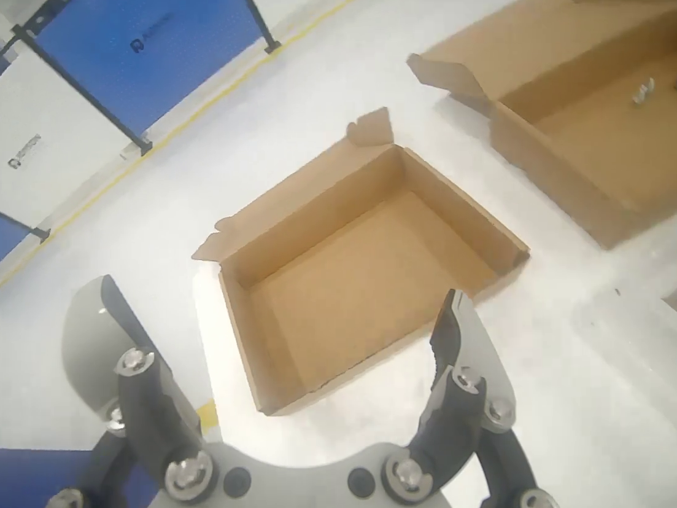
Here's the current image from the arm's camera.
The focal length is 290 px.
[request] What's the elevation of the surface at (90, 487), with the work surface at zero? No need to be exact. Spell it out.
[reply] Thirty centimetres
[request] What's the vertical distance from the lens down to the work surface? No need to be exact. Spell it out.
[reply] Thirty-six centimetres
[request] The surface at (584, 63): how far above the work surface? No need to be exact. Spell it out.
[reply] Six centimetres
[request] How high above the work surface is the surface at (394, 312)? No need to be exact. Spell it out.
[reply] Zero centimetres
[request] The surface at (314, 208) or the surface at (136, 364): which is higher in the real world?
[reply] The surface at (136, 364)
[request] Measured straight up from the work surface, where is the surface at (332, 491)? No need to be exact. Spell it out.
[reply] Twenty-nine centimetres
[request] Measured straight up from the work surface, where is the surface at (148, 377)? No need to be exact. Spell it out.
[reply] Thirty centimetres
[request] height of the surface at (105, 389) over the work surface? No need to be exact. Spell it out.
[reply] Thirty centimetres
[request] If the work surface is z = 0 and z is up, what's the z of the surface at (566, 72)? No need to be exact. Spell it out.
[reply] Six centimetres
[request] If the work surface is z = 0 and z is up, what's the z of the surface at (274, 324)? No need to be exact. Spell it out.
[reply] Zero centimetres
